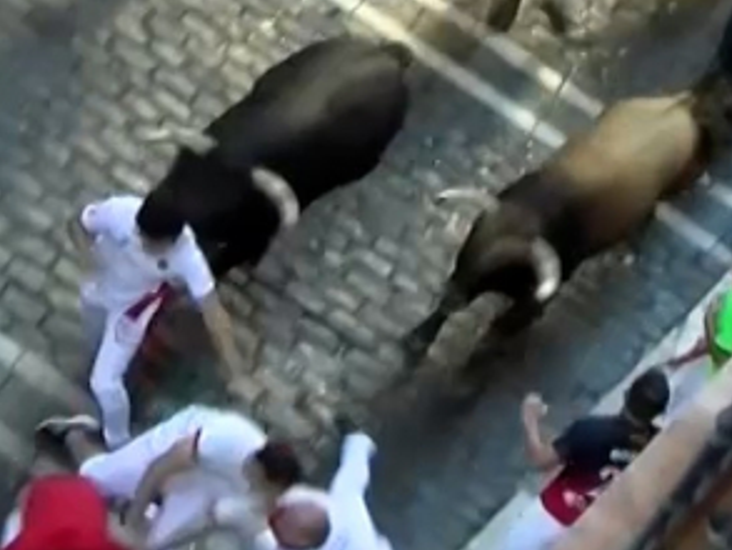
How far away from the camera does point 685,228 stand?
13293 millimetres

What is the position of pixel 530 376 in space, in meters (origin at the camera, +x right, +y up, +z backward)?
(0.80, -0.49, -12.28)

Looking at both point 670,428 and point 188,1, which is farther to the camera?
point 188,1

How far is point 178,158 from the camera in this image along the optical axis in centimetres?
1136

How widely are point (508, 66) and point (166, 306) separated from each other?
3.31m

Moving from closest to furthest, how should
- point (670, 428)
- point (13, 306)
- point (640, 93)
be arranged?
point (670, 428)
point (13, 306)
point (640, 93)

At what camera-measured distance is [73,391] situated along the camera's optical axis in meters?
11.4

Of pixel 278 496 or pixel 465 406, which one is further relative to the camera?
pixel 465 406

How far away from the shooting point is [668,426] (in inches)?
348

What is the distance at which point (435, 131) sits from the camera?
43.5ft

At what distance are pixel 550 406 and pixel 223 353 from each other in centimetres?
202

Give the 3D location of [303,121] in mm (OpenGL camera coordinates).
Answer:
(-289, 710, -11633)

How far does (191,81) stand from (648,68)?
276 centimetres

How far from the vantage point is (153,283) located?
1067cm

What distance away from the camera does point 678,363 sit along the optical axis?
11.1m

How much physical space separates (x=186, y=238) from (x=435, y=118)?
3.14 meters

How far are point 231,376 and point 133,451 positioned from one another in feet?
4.83

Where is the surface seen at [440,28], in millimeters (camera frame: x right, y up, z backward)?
(409, 1350, -13868)

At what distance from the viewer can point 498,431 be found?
12.0 m

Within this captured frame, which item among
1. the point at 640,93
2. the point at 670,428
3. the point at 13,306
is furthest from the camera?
the point at 640,93

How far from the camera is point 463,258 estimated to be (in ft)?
38.8

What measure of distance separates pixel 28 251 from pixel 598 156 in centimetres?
277

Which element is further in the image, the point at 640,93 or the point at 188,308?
the point at 640,93
